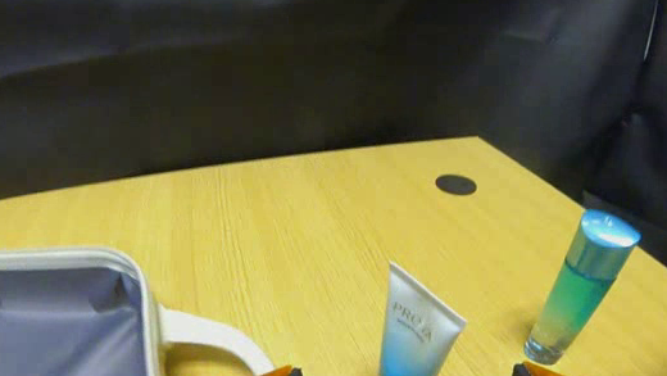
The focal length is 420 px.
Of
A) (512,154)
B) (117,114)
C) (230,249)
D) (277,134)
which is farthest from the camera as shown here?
(512,154)

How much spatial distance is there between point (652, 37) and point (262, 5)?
0.690 meters

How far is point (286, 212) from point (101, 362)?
0.259m

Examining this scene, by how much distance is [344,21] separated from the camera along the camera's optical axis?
46.4cm

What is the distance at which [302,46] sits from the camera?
18.40 inches

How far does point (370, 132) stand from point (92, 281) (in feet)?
1.356

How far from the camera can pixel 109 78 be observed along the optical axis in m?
0.413

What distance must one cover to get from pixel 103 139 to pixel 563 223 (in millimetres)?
569

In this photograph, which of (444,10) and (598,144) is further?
(598,144)

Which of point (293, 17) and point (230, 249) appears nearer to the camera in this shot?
point (230, 249)

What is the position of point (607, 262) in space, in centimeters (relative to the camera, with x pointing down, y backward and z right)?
(4.7, -18.4, 14.9)

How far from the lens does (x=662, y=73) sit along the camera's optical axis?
53.9 centimetres

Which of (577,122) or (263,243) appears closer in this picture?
(263,243)

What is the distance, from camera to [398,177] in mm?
503

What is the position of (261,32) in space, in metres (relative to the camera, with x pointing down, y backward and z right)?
(-0.205, -0.444, -0.092)

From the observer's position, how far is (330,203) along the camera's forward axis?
0.450 meters

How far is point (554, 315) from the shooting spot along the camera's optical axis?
0.745 feet

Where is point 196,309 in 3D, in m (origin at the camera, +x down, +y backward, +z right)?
(0.111, -0.312, -0.117)

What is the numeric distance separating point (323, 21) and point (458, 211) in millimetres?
303

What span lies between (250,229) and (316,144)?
189mm

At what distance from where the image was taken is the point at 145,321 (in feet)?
0.715

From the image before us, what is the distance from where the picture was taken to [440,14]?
490 millimetres

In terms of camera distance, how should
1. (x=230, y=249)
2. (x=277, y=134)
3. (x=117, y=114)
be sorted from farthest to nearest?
(x=277, y=134) > (x=117, y=114) > (x=230, y=249)
